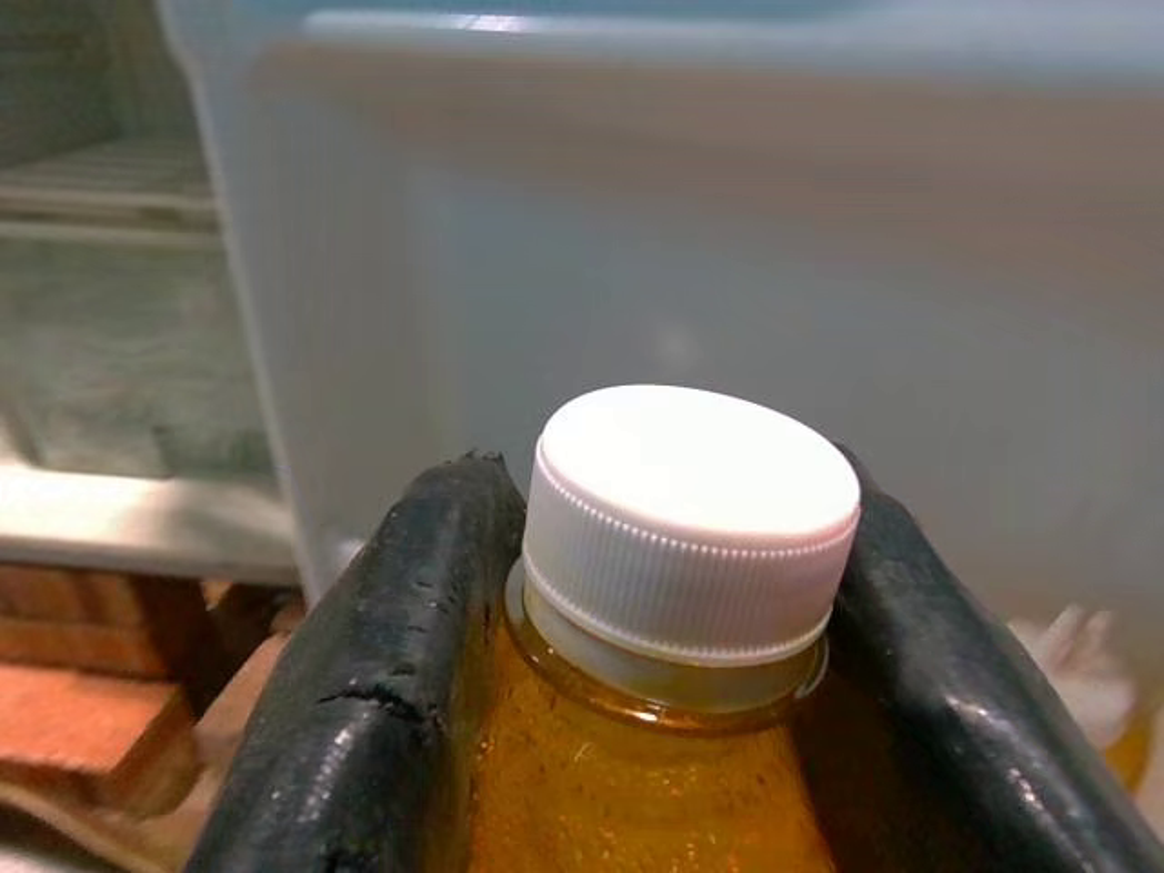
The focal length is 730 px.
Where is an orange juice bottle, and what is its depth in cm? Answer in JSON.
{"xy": [692, 519], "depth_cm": 5.8}
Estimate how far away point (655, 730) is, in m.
0.065
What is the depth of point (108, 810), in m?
0.620
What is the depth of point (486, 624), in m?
0.068
